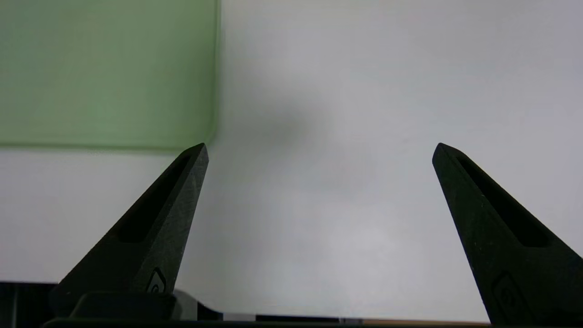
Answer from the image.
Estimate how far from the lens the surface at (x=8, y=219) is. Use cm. 31.6
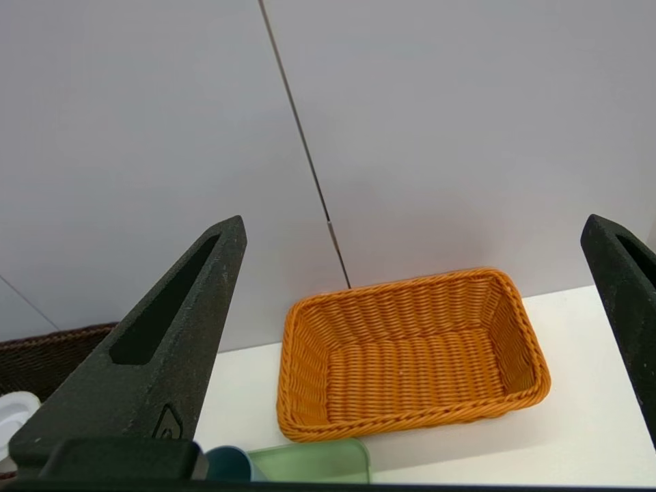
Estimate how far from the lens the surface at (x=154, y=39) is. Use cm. 38.9
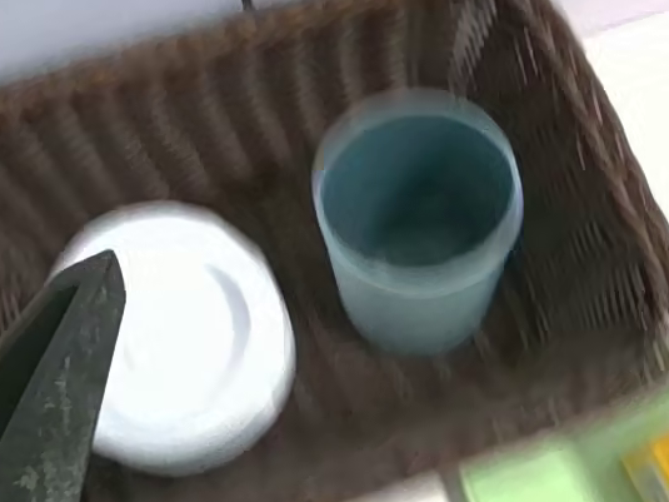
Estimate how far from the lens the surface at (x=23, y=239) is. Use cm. 40.2
